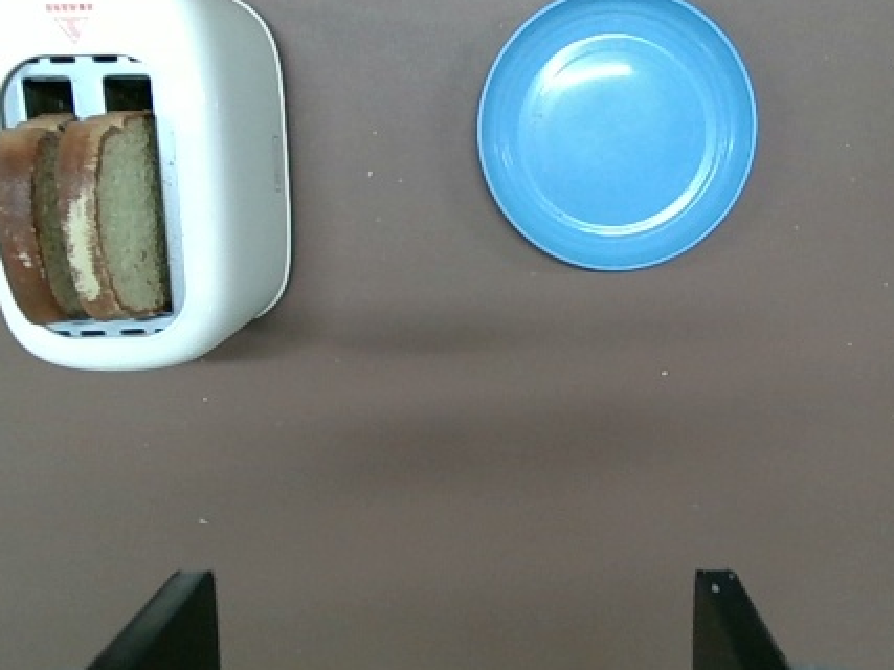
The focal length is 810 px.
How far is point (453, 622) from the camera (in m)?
0.663
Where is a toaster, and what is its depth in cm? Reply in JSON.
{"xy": [86, 36], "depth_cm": 41.6}
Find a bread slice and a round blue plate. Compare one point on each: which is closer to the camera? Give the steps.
Bread slice: at (109, 187), depth ≈ 39.0 cm
Round blue plate: at (616, 105), depth ≈ 58.5 cm
Comparison: 39.0 < 58.5
Answer: bread slice
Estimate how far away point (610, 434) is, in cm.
63.9
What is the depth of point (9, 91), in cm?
42.3
